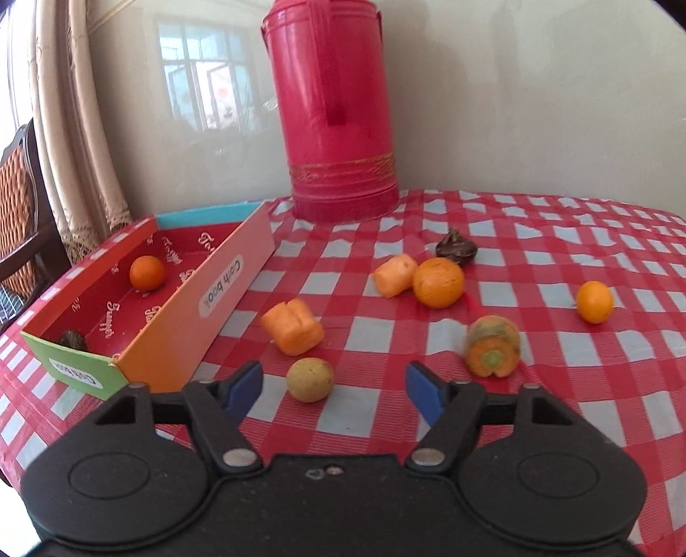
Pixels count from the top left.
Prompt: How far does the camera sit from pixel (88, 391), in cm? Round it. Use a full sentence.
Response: Pixel (88, 391) sits 18 cm from the camera.

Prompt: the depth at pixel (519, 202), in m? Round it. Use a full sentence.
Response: The estimated depth of pixel (519, 202) from the camera is 0.39 m.

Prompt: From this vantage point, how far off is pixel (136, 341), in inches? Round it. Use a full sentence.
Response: Pixel (136, 341) has a depth from the camera of 6 in.

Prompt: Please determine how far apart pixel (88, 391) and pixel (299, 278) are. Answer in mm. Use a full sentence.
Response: The 3D distance between pixel (88, 391) and pixel (299, 278) comes to 212 mm.

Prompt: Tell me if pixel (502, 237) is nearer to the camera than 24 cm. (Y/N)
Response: N.

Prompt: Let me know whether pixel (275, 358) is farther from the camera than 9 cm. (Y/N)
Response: Y.

